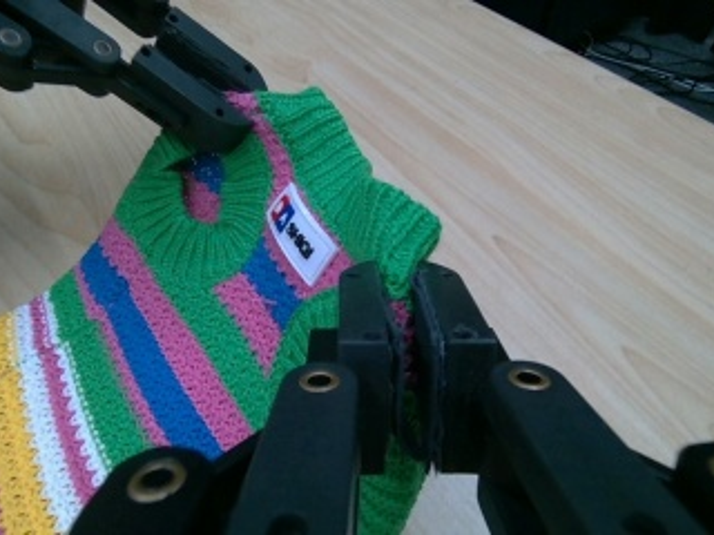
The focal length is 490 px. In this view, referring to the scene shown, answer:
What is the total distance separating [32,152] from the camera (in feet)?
0.90

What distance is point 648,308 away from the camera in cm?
21.5

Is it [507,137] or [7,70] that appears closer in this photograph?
[7,70]

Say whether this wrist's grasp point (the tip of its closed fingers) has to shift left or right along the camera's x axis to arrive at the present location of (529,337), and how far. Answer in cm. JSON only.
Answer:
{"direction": "right", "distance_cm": 6.5}

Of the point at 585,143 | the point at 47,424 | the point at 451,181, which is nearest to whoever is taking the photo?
the point at 47,424

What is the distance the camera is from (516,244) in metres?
0.24

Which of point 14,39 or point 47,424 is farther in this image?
point 47,424

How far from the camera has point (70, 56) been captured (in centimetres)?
14.5

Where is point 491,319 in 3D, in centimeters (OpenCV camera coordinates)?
(5.9, 2.3, 21.0)

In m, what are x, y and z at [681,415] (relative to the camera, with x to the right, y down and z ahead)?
(0.124, 0.057, 0.184)

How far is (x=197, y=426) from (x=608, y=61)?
6.827 feet

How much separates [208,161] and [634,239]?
8.07 inches

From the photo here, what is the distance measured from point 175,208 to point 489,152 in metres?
0.18

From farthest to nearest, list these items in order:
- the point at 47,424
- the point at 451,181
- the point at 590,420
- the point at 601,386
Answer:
1. the point at 451,181
2. the point at 601,386
3. the point at 47,424
4. the point at 590,420

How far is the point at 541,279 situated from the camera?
0.23 meters

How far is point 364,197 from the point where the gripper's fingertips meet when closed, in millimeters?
31

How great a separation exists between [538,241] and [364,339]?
0.19 meters

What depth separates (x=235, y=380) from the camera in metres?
0.16

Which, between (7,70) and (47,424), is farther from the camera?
(47,424)

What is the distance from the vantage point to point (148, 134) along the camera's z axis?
286 mm

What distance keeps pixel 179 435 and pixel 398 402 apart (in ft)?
0.30

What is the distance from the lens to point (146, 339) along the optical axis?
0.568 feet

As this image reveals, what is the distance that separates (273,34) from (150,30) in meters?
0.22

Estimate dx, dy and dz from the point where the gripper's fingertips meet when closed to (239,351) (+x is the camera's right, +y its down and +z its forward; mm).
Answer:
(-47, 21, 49)

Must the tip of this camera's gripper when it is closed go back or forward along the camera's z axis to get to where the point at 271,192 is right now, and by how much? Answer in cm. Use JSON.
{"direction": "forward", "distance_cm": 5.2}

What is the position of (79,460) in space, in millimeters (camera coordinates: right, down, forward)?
(-86, 60, 149)

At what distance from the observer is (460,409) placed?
0.252 feet
